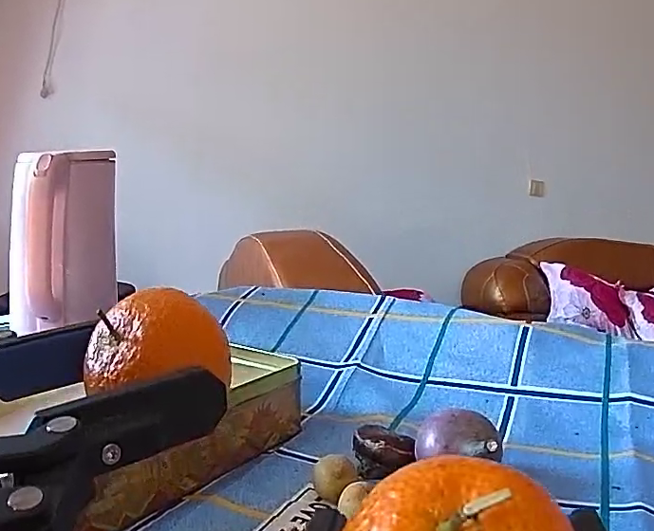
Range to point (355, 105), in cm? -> 275 cm.
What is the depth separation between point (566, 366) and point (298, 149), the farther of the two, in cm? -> 225 cm.
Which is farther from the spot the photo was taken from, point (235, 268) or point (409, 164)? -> Point (409, 164).
